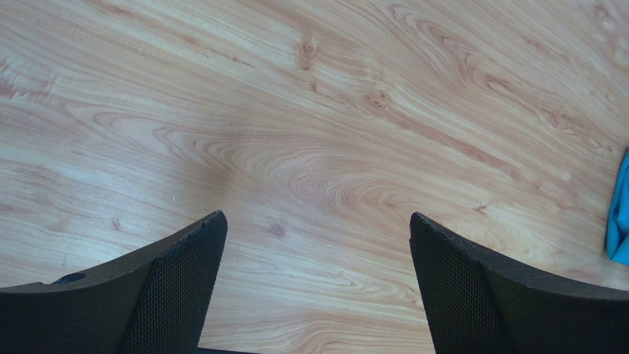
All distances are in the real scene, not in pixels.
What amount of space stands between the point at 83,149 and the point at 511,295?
28.3 centimetres

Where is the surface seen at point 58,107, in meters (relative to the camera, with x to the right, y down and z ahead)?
(-0.193, -0.054, 0.233)

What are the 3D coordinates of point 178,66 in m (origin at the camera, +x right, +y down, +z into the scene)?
(-0.116, -0.094, 0.263)

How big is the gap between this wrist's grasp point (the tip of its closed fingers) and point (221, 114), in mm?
171

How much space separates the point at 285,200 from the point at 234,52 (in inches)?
5.52

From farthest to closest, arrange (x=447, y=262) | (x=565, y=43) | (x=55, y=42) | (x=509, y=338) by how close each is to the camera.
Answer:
(x=565, y=43) → (x=55, y=42) → (x=447, y=262) → (x=509, y=338)

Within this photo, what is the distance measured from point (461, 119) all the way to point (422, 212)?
123 millimetres

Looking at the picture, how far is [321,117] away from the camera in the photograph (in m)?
0.312

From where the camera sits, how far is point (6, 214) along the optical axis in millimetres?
224

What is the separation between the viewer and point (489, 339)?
80 mm

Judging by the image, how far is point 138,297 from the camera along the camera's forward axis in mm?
78

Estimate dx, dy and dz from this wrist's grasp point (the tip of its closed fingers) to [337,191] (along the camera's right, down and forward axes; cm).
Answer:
(1.9, -0.8, 17.3)

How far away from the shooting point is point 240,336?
290mm

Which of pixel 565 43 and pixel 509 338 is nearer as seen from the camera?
pixel 509 338

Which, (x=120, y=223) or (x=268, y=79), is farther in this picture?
(x=268, y=79)

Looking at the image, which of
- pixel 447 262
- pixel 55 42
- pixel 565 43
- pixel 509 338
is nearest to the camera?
pixel 509 338

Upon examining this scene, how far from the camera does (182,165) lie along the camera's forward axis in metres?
0.267

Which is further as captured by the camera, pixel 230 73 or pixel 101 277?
pixel 230 73

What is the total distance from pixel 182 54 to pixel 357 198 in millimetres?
208

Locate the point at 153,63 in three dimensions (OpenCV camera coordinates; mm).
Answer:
(-134, -94, 255)

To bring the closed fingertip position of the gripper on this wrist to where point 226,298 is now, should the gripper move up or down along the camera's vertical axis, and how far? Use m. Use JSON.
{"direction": "down", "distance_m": 0.087}

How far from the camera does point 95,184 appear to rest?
0.244m

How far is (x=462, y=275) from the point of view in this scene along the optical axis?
0.311 ft

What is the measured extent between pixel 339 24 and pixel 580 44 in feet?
1.293

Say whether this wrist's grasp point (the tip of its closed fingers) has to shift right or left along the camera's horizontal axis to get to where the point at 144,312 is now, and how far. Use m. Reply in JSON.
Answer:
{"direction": "left", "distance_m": 0.044}

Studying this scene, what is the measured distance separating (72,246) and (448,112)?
38.8 centimetres

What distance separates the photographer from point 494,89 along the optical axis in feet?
1.315
